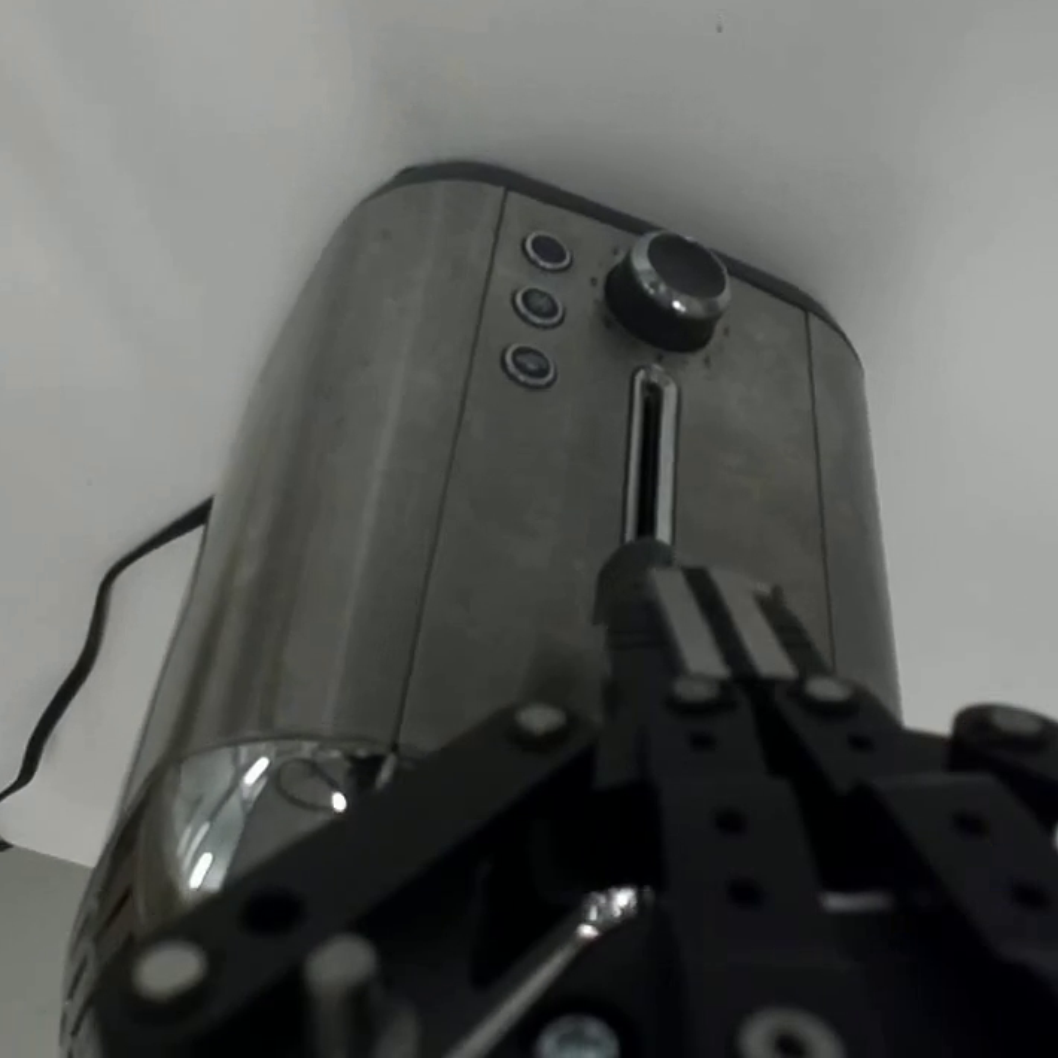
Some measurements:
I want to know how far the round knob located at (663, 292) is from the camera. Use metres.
Roughly 0.240 m.
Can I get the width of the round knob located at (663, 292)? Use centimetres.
I'd say 2.6 cm.
